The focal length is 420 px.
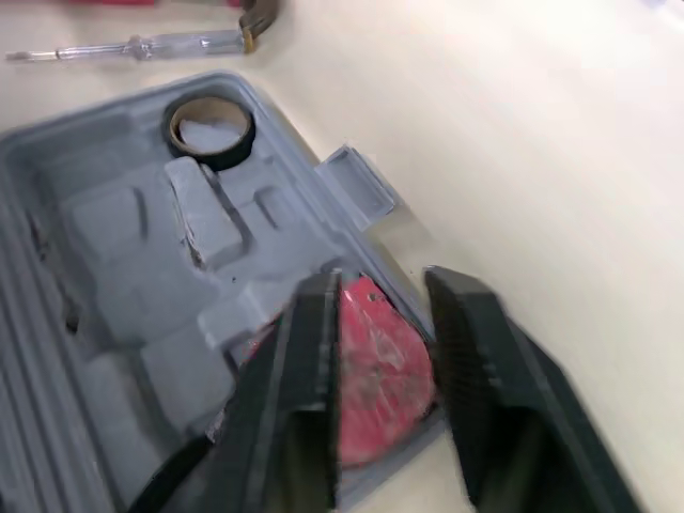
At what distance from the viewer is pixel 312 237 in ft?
0.602

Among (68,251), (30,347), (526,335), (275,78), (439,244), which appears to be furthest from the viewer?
(275,78)

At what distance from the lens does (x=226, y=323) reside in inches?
6.31

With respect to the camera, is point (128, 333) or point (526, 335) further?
point (128, 333)

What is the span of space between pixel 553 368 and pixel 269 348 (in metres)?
0.045

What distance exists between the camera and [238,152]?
19.8cm

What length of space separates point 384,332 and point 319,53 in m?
0.201

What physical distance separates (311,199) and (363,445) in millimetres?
108

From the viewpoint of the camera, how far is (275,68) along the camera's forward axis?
25.7 centimetres

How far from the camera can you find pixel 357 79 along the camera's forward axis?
0.262m

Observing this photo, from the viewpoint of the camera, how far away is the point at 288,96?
0.806ft

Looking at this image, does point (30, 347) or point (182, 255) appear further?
point (182, 255)

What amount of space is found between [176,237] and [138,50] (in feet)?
0.468

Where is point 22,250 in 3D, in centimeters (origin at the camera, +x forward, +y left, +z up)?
(15.7, 11.9, 0.1)

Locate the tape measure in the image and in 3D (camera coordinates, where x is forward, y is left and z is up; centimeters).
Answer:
(379, 358), at (14.7, -1.5, -3.7)

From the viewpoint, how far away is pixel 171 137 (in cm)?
19.6

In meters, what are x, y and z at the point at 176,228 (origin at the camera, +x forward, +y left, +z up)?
(0.182, 0.071, 0.012)

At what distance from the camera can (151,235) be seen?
0.587 feet
